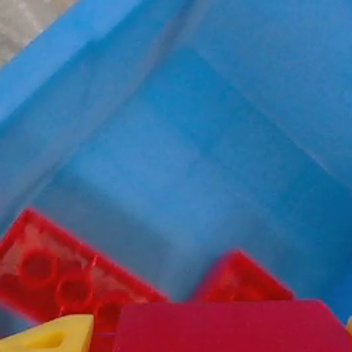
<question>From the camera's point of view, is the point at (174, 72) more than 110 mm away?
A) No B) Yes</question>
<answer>B</answer>
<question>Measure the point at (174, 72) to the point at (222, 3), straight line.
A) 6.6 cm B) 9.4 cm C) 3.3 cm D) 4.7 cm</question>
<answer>D</answer>
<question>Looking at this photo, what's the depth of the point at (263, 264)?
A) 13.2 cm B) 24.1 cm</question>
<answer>B</answer>
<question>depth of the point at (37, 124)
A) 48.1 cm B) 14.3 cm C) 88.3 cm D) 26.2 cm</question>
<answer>B</answer>
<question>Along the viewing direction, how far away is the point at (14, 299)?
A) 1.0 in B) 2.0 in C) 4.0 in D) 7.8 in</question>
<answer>D</answer>
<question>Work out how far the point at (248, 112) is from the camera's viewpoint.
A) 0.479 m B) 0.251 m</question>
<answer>B</answer>
